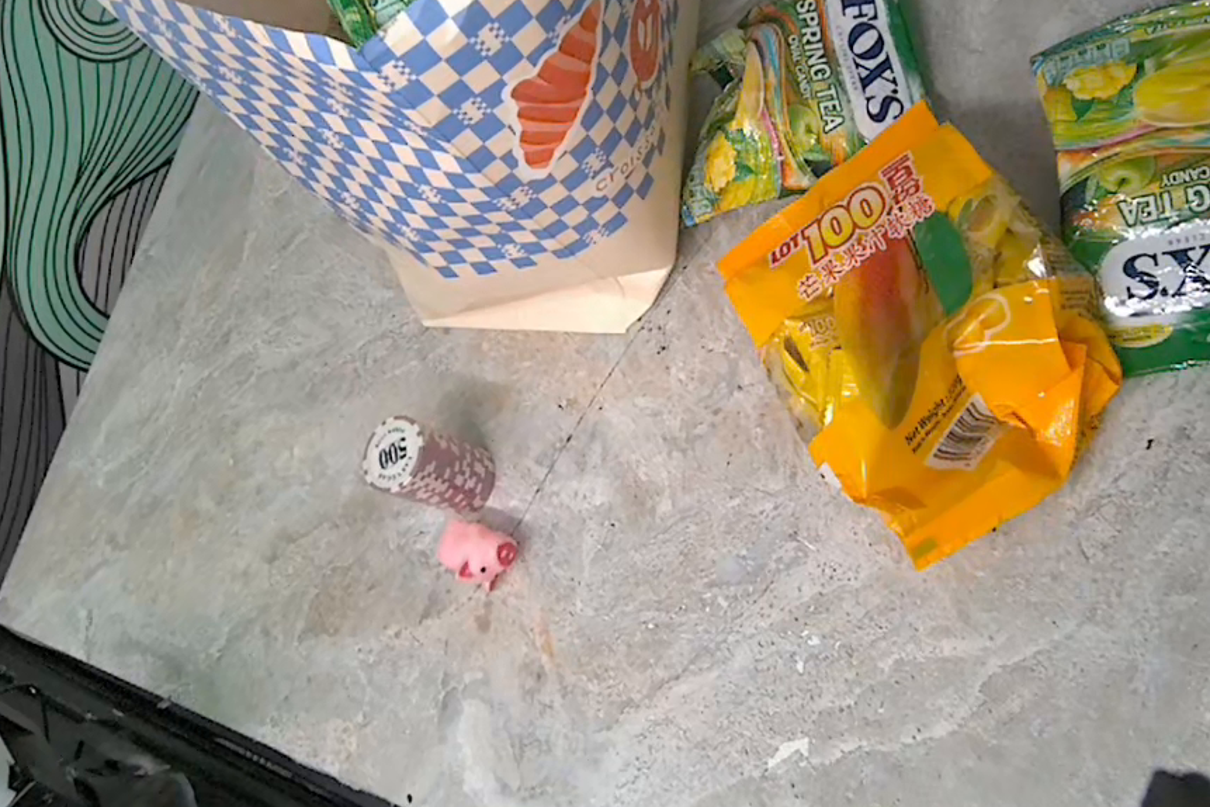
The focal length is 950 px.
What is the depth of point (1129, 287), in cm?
42.6
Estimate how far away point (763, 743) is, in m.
0.445
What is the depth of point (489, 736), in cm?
50.4
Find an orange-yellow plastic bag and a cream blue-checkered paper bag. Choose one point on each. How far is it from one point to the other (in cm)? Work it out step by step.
Orange-yellow plastic bag: at (911, 308), depth ≈ 41.5 cm
Cream blue-checkered paper bag: at (517, 197), depth ≈ 43.7 cm
Difference in the image plane ≈ 18.1 cm
Depth difference = 43.7 - 41.5 = 2.2 cm
Distance = sqrt(difference in the image plane^2 + depth difference^2) = sqrt(18.1^2 + 2.2^2) = 18.2 cm
